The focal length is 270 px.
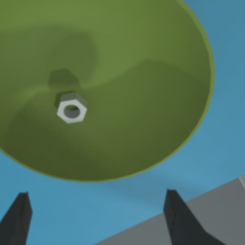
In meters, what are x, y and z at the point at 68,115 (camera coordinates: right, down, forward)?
(-0.053, -0.007, 0.261)

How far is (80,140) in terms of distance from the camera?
27.8cm

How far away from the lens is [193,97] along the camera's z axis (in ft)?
0.764

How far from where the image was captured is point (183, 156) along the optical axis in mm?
329

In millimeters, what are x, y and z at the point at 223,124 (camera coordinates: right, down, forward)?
(109, 2, 304)

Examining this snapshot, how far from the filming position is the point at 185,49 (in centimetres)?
21.4

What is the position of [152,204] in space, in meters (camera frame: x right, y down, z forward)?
(0.040, 0.115, 0.384)

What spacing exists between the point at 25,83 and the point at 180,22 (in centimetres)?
14.3

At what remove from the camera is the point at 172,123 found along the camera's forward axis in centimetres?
25.5

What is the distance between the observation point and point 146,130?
27.0 cm

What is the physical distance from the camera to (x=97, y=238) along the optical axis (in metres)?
0.429

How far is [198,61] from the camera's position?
210 millimetres

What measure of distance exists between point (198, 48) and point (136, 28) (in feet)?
0.173

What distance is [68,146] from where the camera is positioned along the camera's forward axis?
27.5 cm
